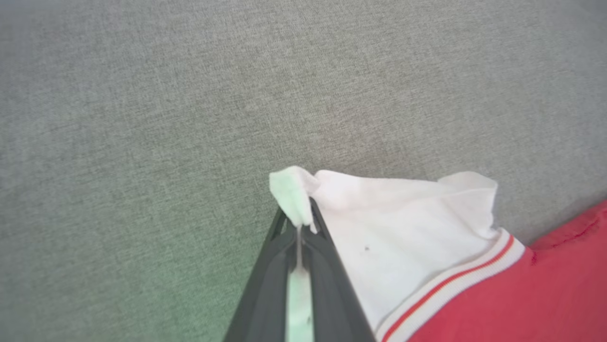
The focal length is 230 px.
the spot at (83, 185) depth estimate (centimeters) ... 10
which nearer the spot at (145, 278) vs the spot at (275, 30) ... spot at (145, 278)
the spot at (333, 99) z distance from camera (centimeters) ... 13
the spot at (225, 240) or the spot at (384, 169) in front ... spot at (225, 240)
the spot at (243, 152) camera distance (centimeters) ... 11
